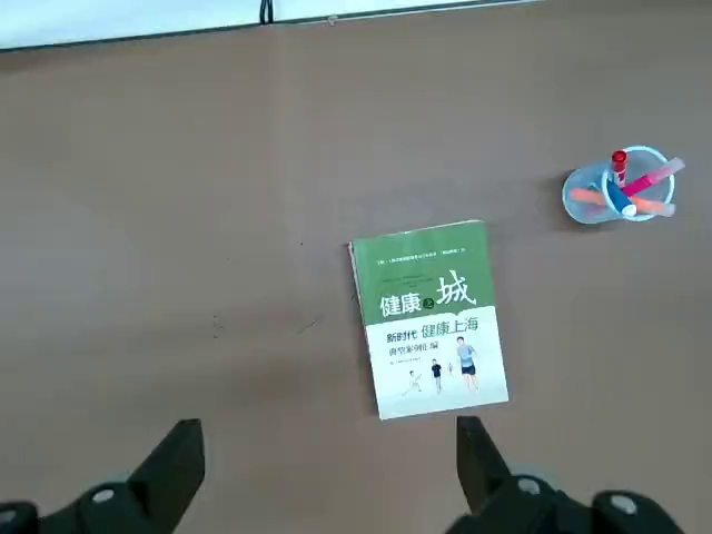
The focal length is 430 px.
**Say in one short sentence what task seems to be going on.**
A robot or gripper seems to be about to handle items on a tabletop, though the exact goal isn't clear.

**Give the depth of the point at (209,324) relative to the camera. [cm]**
59.5 cm.

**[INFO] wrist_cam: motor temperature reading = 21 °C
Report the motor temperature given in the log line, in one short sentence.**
The motor temperature in the log is 21 °C.

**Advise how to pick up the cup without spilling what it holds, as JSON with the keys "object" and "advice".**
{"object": "cup", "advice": "Grip it gently around its sides, keep its opening facing up and move it slowly."}

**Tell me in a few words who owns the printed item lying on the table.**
Can't tell from the photo.

